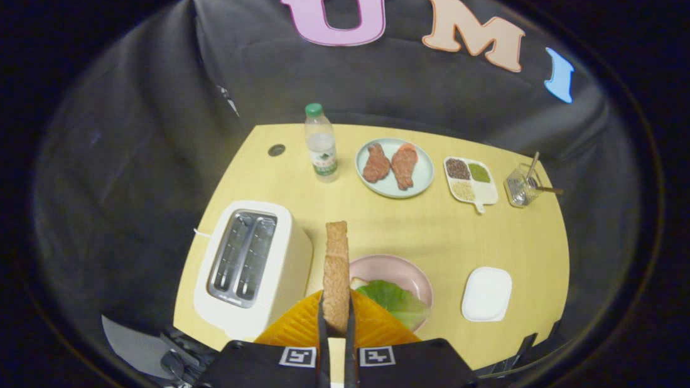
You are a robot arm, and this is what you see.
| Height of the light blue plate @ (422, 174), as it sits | 1 inch |
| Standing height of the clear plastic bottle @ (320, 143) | 9 inches |
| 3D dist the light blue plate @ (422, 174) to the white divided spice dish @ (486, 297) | 15 inches |
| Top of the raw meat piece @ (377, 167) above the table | 1 inch |
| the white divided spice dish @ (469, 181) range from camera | 19 inches |
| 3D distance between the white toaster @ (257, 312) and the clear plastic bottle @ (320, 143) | 14 inches |
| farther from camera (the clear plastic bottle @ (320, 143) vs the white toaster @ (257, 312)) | the clear plastic bottle |
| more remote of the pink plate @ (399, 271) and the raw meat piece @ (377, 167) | the raw meat piece |
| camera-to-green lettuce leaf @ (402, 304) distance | 13 inches |
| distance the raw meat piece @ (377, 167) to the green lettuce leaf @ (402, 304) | 15 inches |
